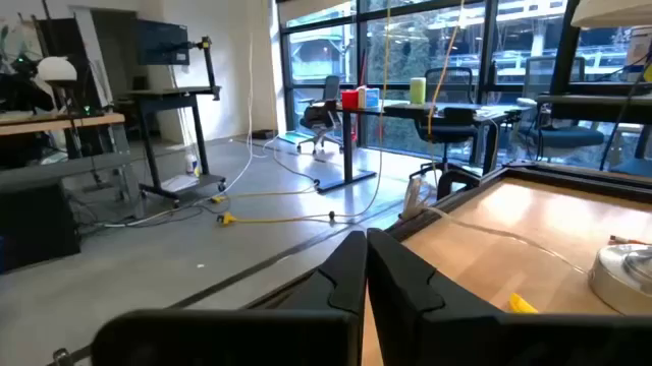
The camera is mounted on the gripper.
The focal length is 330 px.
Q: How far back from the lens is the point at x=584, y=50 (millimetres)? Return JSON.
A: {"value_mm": 2683}
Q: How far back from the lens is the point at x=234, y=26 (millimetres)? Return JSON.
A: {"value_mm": 4587}
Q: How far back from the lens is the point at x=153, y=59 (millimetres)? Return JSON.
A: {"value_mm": 2289}
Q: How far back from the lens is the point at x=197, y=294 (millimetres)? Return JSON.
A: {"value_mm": 1614}
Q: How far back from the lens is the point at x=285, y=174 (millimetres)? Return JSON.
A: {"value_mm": 3392}
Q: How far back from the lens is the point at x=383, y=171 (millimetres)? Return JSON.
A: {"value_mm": 3340}
